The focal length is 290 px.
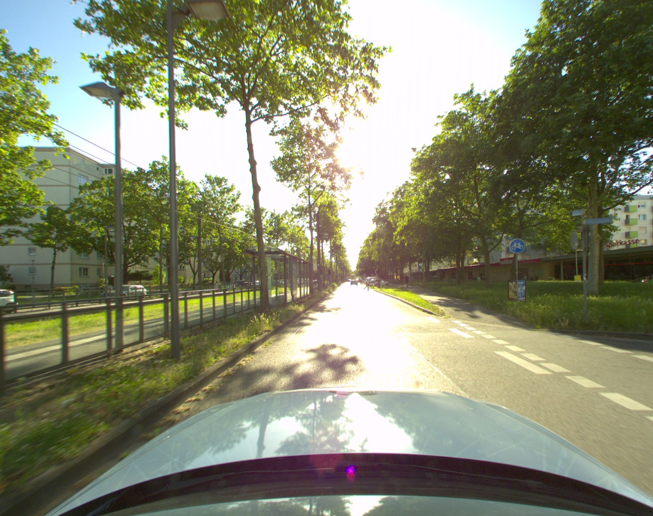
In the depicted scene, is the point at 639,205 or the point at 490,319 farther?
the point at 639,205

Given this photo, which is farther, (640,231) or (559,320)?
(640,231)

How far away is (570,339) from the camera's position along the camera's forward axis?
6.41 meters

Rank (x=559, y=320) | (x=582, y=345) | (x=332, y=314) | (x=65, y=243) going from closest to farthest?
(x=582, y=345)
(x=559, y=320)
(x=332, y=314)
(x=65, y=243)

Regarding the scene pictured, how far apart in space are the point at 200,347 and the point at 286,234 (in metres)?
58.2

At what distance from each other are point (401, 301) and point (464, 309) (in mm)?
6083

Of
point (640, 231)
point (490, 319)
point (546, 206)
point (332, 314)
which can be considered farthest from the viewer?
point (640, 231)

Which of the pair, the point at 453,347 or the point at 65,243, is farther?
the point at 65,243

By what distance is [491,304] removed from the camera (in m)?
12.2

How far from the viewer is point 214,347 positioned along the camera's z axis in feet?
19.2

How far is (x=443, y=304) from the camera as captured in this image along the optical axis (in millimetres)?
14195

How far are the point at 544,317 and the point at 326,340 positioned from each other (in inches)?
269

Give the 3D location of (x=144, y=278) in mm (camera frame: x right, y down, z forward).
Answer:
(-31010, 3667, 52928)

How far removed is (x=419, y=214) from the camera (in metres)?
24.2

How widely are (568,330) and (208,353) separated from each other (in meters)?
9.13

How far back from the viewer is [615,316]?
752 centimetres

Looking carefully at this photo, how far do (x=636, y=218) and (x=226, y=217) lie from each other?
81653 millimetres

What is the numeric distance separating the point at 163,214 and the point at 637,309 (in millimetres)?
28205

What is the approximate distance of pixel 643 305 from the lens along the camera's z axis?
8283mm

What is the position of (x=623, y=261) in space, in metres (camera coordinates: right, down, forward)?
(34.99, 0.38, 31.60)

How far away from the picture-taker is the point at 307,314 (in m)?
12.6

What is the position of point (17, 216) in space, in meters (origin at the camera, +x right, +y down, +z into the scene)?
(-26.89, -3.48, 28.11)

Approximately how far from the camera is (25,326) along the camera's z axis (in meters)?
10.7
